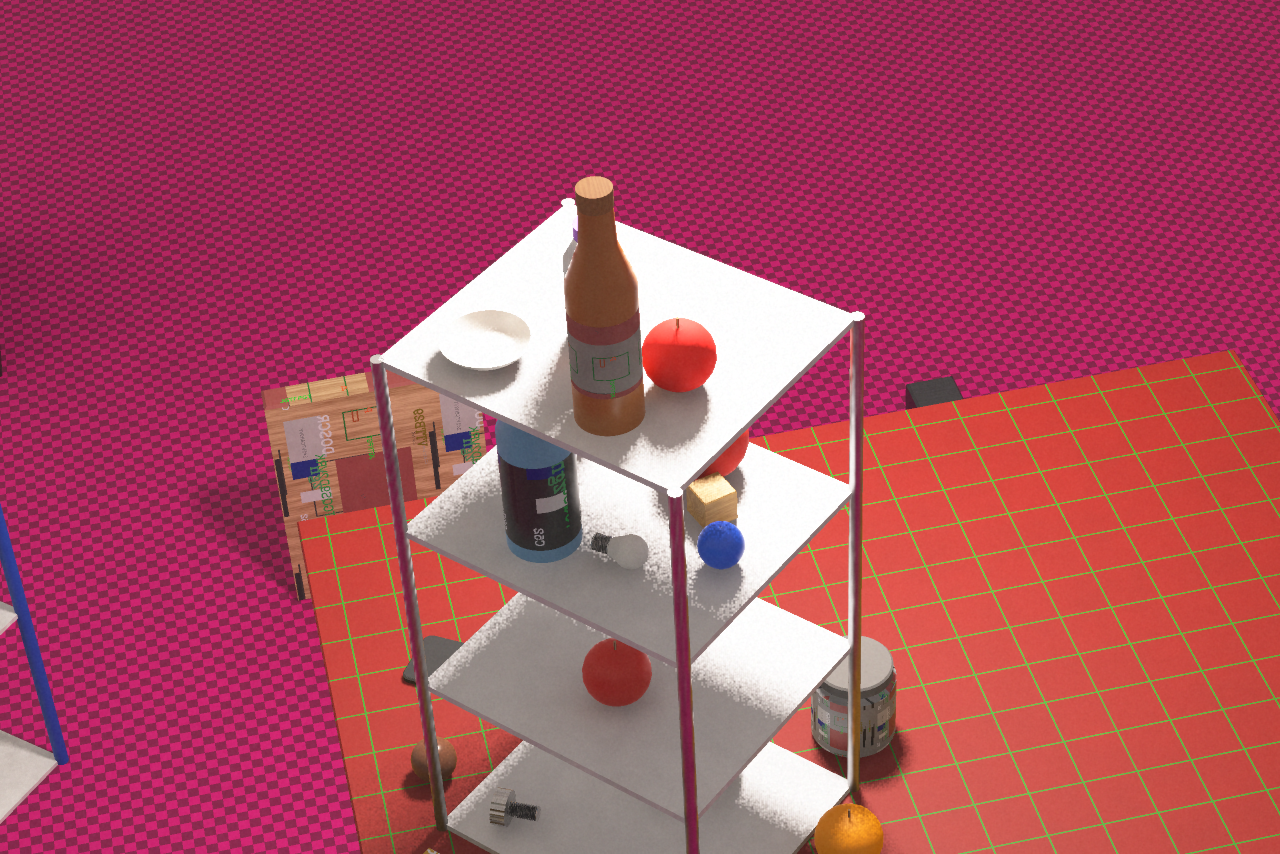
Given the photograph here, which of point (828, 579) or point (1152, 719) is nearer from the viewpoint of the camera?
point (1152, 719)

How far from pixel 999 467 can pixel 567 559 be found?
835 mm

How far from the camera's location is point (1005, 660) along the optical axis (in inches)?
112.76

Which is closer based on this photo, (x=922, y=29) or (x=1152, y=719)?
(x=1152, y=719)

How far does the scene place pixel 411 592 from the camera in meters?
2.502

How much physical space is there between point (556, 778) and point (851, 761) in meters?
0.303

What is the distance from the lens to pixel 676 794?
2465 millimetres

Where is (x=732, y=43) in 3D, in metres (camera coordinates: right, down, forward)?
(0.186, -0.770, 5.420)

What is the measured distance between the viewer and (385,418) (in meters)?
2.365

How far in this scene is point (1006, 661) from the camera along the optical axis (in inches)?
112.71

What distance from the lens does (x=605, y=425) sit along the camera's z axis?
223.0 centimetres

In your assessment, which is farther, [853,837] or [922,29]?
[922,29]

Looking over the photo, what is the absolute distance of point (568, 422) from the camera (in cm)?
225.3

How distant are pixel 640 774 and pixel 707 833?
0.758ft

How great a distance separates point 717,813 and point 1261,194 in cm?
260.8

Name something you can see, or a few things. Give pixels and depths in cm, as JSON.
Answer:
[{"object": "ball", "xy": [444, 758], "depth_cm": 274.1}]

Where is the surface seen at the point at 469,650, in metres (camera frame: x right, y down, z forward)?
(-0.166, 0.217, 2.619)

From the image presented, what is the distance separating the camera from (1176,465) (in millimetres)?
3088
